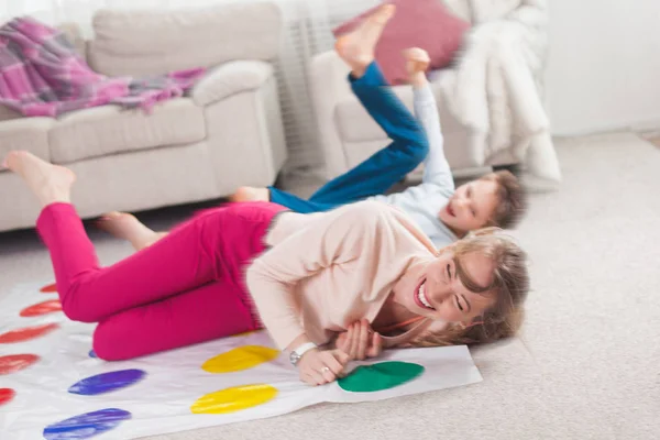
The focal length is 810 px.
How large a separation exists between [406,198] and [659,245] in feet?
2.54

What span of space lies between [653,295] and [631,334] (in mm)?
265

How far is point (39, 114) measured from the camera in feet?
11.0

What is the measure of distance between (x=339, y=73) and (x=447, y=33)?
20.3 inches

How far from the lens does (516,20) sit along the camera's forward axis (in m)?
3.55

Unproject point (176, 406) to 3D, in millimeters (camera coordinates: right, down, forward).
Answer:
(-325, 395, 1711)

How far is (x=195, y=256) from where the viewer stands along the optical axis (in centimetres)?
195

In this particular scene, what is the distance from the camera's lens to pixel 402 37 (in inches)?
139

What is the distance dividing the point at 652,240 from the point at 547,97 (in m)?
1.92

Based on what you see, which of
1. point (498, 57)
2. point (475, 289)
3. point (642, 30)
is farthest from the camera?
point (642, 30)

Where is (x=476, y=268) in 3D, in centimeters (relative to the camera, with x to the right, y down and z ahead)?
(28, 9, 154)

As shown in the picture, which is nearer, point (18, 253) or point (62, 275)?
point (62, 275)

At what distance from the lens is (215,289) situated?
1992 mm

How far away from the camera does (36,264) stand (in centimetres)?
300

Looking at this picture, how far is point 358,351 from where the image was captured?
5.77ft

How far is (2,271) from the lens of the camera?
2965 millimetres

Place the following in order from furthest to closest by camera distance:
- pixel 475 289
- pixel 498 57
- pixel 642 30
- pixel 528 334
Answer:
pixel 642 30, pixel 498 57, pixel 528 334, pixel 475 289

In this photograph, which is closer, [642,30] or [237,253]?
[237,253]

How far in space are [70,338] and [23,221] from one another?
1.19m

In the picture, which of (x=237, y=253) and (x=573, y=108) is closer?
(x=237, y=253)

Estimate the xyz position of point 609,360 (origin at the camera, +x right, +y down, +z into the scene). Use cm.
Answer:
(60, 30, 173)

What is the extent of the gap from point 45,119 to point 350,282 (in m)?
2.05

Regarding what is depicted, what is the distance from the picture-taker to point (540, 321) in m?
1.97
